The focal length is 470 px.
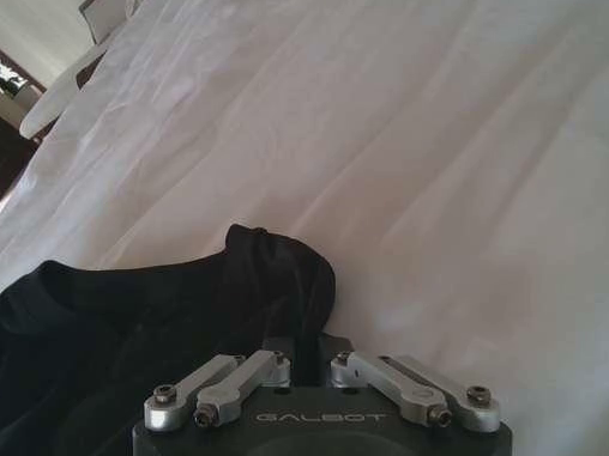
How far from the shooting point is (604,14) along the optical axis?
0.810ft

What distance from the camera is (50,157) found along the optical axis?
80.4 cm

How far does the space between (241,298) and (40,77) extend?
4.502m

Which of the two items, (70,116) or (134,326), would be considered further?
(70,116)

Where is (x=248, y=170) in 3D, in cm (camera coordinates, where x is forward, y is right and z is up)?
(35.6, -4.3, 4.3)

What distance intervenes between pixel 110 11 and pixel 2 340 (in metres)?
3.581

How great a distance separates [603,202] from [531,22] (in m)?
0.145

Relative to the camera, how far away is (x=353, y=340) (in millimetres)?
211

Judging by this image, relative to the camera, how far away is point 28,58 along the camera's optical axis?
3808 millimetres

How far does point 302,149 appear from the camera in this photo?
13.05 inches

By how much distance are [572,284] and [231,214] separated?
0.725 feet

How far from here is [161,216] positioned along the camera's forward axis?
392 mm

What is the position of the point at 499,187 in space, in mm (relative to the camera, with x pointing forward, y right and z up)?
(218, 89, 18)

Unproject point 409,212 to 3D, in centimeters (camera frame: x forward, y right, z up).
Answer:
(23.9, 5.2, 0.8)

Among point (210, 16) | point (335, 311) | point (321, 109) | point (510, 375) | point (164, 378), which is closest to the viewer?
point (510, 375)

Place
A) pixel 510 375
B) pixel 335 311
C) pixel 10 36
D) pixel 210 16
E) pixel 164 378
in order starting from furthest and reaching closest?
1. pixel 10 36
2. pixel 210 16
3. pixel 164 378
4. pixel 335 311
5. pixel 510 375

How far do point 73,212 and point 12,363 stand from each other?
0.247m

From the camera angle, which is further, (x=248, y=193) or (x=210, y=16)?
(x=210, y=16)

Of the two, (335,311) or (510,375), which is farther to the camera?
(335,311)

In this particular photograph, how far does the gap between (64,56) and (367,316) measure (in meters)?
4.324

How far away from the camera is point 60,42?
3665 millimetres

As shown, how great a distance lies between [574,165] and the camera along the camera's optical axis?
202 millimetres

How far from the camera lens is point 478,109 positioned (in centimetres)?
25.8
